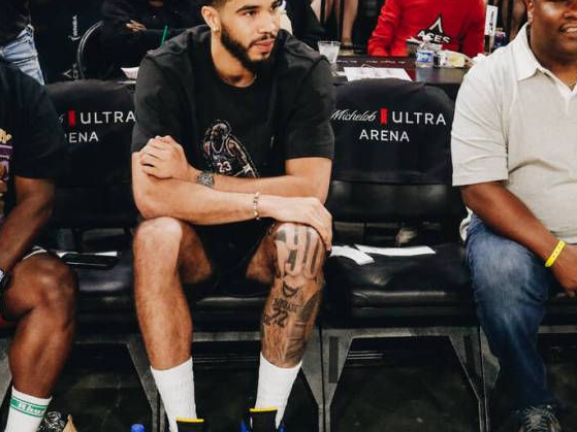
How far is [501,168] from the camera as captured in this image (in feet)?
9.57

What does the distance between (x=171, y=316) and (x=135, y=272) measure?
0.53 ft

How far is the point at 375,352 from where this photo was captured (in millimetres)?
3462

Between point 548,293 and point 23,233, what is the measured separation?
163 centimetres

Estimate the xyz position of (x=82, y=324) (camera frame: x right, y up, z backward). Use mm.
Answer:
(-643, -338, -2835)

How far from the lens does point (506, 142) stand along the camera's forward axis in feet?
9.71

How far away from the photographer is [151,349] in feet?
8.56

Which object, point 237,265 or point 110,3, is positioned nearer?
point 237,265

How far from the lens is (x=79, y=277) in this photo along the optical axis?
2.84 metres

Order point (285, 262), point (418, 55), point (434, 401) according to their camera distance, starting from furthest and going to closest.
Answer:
1. point (418, 55)
2. point (434, 401)
3. point (285, 262)

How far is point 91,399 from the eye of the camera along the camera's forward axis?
126 inches

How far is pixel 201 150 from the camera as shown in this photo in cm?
284

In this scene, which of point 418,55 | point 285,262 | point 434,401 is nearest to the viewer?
point 285,262

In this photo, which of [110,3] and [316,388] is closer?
[316,388]

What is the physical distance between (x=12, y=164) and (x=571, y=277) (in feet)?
5.68

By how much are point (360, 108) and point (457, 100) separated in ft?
1.61

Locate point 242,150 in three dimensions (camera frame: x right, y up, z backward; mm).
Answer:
(-144, 205, -2846)

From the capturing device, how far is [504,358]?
9.21ft

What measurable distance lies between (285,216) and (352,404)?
0.89 metres

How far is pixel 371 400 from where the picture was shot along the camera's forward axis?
10.6ft

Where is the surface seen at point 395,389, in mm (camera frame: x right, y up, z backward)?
(387, -627, -3329)

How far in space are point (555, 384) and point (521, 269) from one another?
2.71 feet

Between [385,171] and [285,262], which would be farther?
[385,171]
